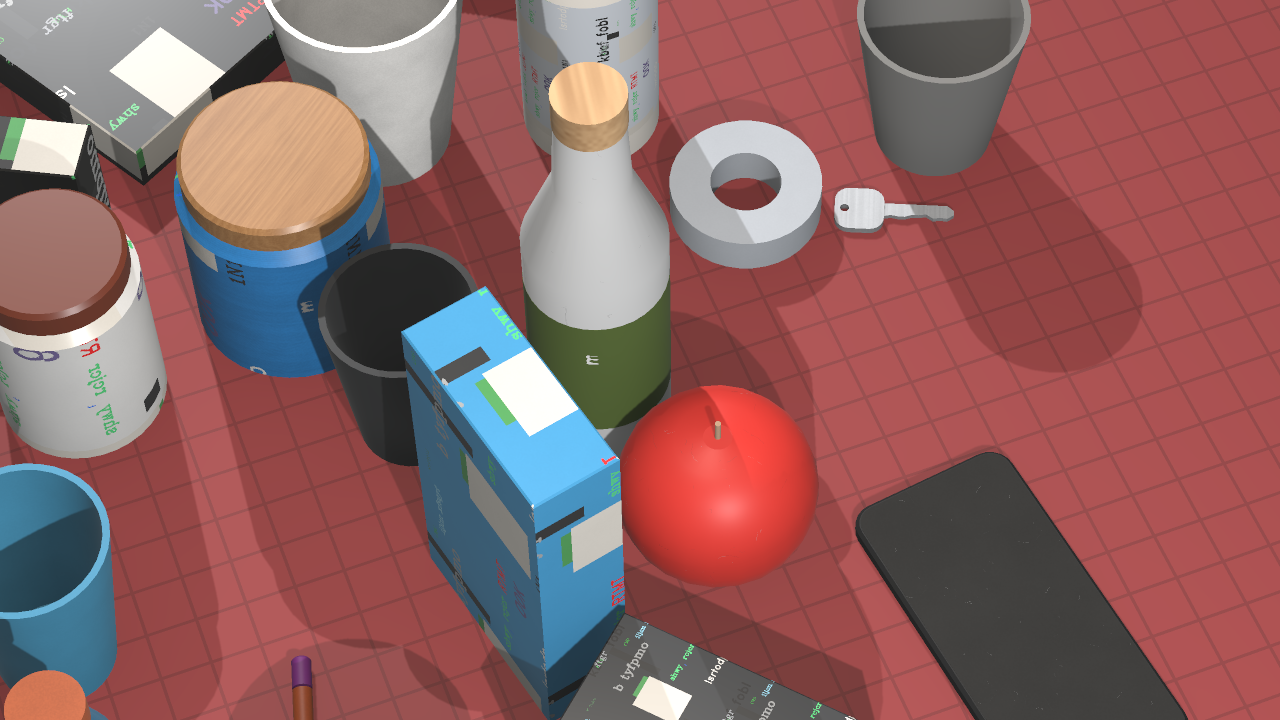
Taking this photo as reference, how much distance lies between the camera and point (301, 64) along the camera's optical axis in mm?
1447

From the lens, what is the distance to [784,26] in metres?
1.57

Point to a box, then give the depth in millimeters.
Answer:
[516,496], 1240 millimeters

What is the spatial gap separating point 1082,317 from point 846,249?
110mm

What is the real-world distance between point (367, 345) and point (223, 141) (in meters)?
0.11

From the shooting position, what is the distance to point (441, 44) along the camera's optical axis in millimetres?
1446

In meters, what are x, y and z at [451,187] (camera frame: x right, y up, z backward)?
(-0.086, 0.079, -1.523)

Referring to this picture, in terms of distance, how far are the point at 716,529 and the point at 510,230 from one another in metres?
0.22

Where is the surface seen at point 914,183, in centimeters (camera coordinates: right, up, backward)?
(12.5, 8.0, -152.0)

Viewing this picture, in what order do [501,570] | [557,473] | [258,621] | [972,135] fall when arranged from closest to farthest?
[557,473]
[501,570]
[258,621]
[972,135]

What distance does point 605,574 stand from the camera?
4.269ft

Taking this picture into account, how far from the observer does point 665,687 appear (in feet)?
4.26

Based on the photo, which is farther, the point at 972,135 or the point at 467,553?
the point at 972,135

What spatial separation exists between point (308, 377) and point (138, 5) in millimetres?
210

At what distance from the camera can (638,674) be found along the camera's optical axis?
130.1cm

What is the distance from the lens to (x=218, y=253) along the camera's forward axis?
1.39 metres

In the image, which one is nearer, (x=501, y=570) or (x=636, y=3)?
(x=501, y=570)

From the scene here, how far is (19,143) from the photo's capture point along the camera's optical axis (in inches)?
57.05
